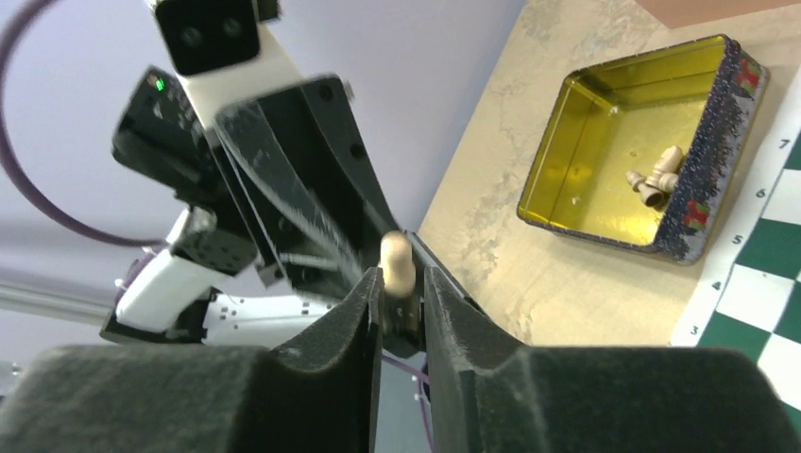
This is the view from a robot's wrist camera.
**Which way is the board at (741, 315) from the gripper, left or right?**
right

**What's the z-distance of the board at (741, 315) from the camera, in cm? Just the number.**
28.2

